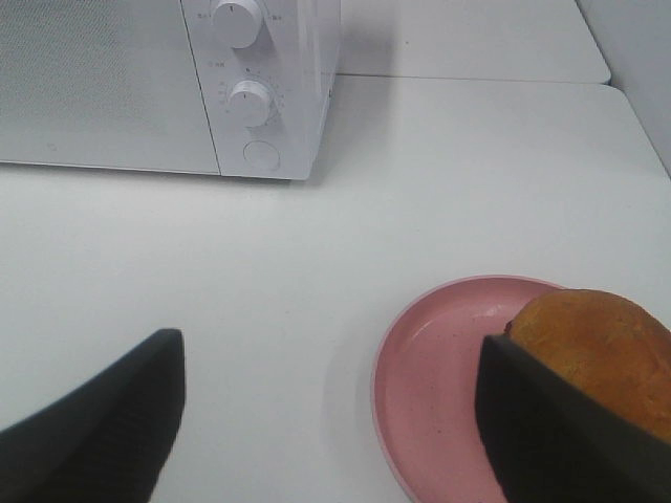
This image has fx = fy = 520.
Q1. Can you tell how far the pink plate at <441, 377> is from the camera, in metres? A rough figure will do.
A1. 0.38 m

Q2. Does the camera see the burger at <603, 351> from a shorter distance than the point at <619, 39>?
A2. Yep

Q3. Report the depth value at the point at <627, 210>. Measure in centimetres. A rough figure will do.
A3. 51 cm

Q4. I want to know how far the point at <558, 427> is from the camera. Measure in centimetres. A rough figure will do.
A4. 9 cm

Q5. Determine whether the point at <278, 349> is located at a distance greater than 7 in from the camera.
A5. Yep

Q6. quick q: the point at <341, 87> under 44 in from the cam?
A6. Yep

